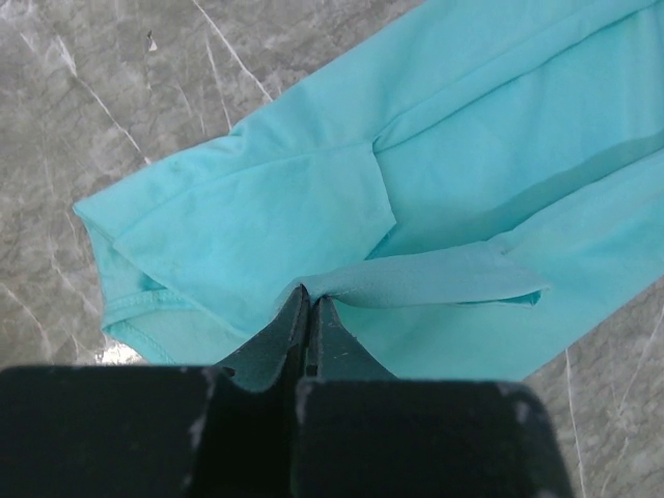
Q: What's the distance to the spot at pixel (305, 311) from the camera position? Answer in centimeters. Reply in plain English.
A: 12.1 cm.
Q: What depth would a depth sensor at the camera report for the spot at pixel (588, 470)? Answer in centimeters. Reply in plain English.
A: It's about 29.2 cm away.
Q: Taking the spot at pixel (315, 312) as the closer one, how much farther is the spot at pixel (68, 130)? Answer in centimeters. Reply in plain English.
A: 16.4 cm behind.
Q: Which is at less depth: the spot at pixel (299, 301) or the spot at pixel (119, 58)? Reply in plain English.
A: The closer one is the spot at pixel (299, 301).
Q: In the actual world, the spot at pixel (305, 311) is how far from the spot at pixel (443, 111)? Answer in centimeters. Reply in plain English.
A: Best guess: 23.1 cm.
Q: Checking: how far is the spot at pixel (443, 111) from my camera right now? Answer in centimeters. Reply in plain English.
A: 29.6 cm.
